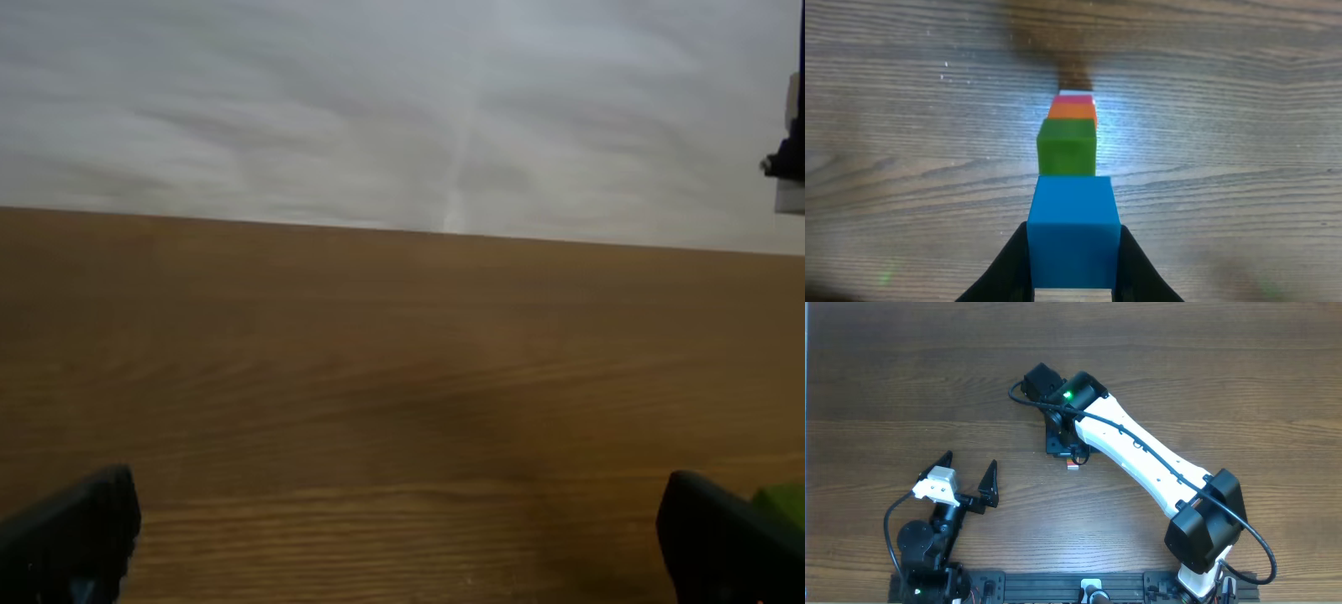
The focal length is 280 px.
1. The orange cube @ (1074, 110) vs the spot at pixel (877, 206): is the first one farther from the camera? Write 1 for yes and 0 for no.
0
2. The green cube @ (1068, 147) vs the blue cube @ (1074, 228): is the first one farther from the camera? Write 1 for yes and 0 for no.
1
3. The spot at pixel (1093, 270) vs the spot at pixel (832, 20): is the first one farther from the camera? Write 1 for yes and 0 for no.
0
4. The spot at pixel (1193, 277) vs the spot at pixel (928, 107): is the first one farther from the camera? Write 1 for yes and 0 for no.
1
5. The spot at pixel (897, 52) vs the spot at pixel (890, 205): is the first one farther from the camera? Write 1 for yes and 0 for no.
0
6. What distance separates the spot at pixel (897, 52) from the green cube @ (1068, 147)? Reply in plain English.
They're about 17 centimeters apart.
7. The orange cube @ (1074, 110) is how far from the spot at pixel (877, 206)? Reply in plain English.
About 23 centimeters, straight-line.
